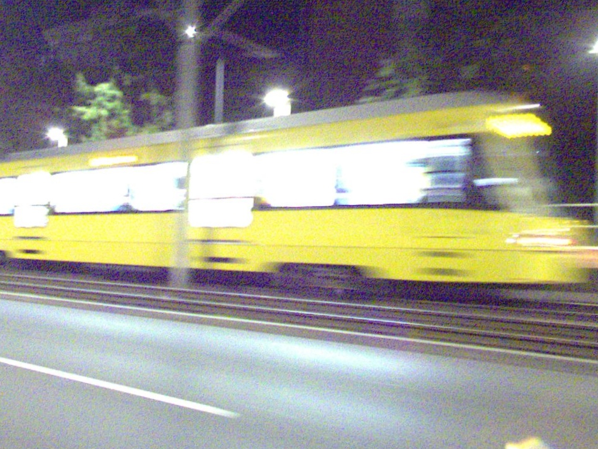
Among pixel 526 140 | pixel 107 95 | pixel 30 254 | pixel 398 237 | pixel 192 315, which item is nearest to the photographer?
pixel 192 315

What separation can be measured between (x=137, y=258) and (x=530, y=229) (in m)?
8.83

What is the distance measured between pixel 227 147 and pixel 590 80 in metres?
40.2

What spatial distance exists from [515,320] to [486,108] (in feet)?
11.3

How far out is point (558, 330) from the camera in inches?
359

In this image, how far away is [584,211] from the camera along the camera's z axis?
1181 centimetres

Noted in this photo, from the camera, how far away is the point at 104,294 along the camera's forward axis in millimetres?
13241

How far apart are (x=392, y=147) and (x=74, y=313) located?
308 inches

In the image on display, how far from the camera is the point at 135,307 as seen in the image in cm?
1077

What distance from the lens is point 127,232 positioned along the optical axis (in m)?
15.4

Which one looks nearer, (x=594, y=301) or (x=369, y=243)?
(x=369, y=243)

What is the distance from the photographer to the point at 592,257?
37.3 feet

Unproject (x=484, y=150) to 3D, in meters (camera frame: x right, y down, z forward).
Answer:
(3.59, -1.44, 13.38)

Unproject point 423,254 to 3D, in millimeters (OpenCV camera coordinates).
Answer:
(2114, 502, 11635)

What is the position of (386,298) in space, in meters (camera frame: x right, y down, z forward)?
(1.60, 1.37, 12.47)

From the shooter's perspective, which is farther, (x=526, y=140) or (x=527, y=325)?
(x=526, y=140)

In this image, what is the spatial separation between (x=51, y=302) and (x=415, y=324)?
6.11 meters

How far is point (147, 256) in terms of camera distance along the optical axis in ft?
49.5

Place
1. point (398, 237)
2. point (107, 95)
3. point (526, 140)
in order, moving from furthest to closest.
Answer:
point (107, 95) → point (398, 237) → point (526, 140)

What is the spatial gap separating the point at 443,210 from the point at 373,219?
1.29m

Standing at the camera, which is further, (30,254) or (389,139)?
(30,254)

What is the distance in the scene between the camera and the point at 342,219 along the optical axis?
1241cm

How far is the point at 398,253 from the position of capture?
11.9m
